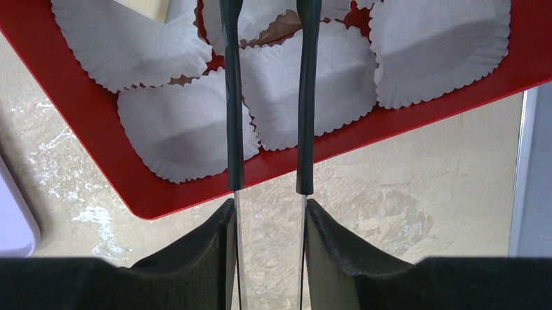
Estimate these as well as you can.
Input: What is the depth gap between the gripper fingertips and the red box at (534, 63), along the approach direction only, in centimeters?
Output: 6.5 cm
Input: Determine whether the red box is positioned to the right of the gripper in the frame.
Output: Yes
